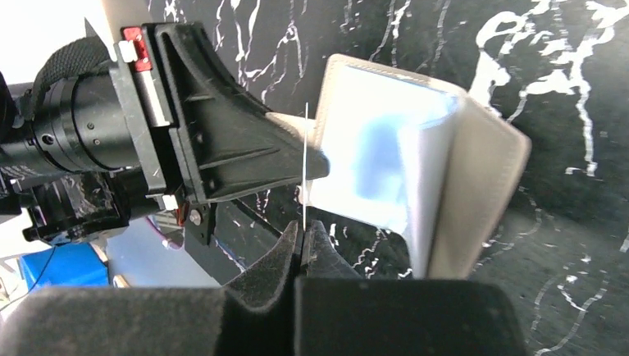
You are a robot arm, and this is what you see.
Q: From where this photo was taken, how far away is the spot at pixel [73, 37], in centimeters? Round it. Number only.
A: 58
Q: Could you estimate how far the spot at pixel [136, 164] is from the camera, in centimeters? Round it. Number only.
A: 22
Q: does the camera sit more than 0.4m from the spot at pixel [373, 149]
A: no
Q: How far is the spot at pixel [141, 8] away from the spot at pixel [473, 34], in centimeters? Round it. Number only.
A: 18
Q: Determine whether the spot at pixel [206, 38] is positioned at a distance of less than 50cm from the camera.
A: yes
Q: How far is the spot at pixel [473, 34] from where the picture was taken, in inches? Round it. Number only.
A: 7
